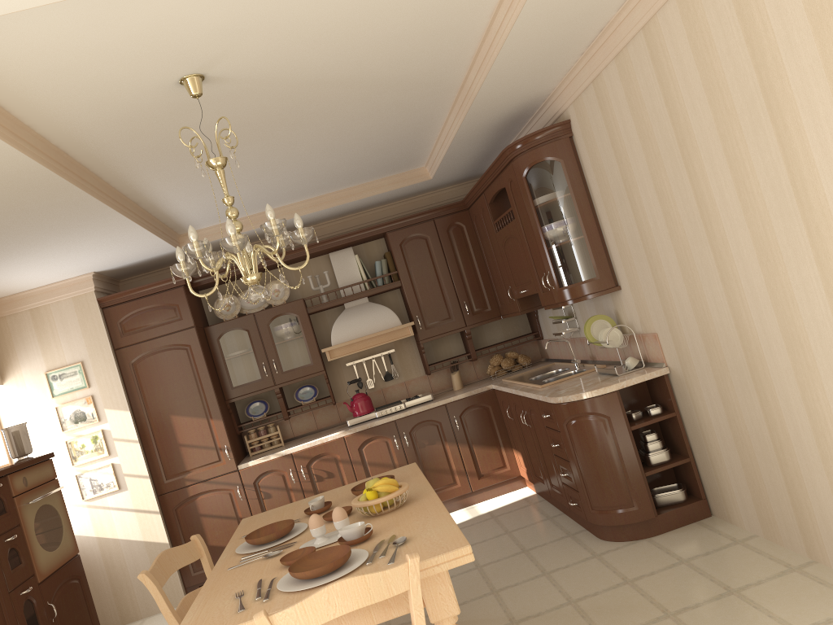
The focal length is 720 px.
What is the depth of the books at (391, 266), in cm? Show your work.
Edges: (386, 251), (396, 281)
Actual span ≈ 25.9 cm
Span in pixels = √((396 - 386)² + (281 - 251)²) = 32 px
Depth = focal length · actual span / span in pixels = 720 · 25.9 / 32 = 582.8 cm
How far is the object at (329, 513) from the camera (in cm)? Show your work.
Edges: (323, 517), (352, 510)
Actual span ≈ 12.5 cm
Span in pixels = √((352 - 323)² + (517 - 510)²) = 30 px
Depth = focal length · actual span / span in pixels = 720 · 12.5 / 30 = 300.0 cm
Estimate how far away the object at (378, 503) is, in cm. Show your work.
Edges: (352, 506), (408, 490)
Actual span ≈ 22.8 cm
Span in pixels = √((408 - 352)² + (506 - 490)²) = 58 px
Depth = focal length · actual span / span in pixels = 720 · 22.8 / 58 = 283.0 cm
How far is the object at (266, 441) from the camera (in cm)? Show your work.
Edges: (245, 445), (281, 433)
Actual span ≈ 29.8 cm
Span in pixels = √((281 - 245)² + (445 - 433)²) = 38 px
Depth = focal length · actual span / span in pixels = 720 · 29.8 / 38 = 564.6 cm
